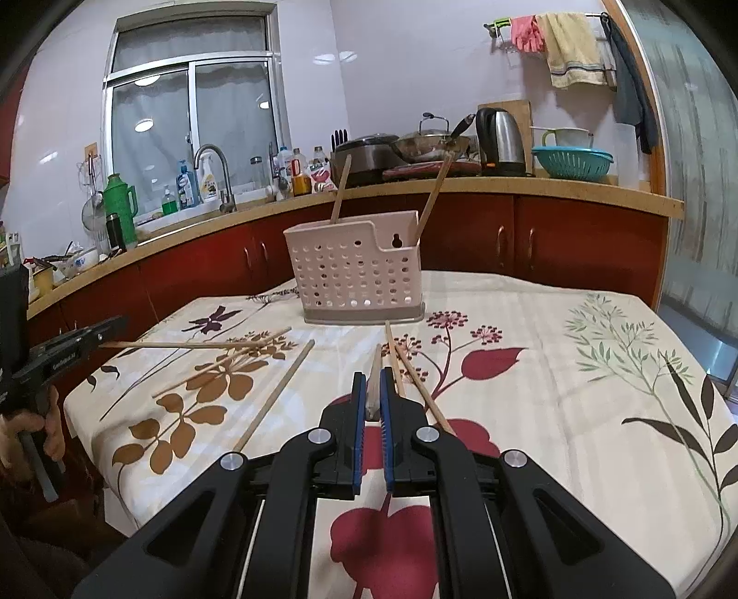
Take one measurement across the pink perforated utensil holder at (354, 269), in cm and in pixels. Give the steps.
Real span ≈ 18.0 cm
Opposite edges: (294, 274), (420, 265)
Span in pixels = sqrt((420 - 294)^2 + (274 - 265)^2) = 126 px
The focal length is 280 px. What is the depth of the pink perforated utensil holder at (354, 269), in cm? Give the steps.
Depth = focal length * real span / span in pixels = 280 * 18.0 / 126 = 40.0 cm
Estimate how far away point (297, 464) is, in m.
0.065
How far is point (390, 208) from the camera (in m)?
0.886
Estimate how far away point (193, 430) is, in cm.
23.9
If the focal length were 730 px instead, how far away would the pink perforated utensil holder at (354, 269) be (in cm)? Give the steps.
Depth = focal length * real span / span in pixels = 730 * 18.0 / 126 = 104.3 cm
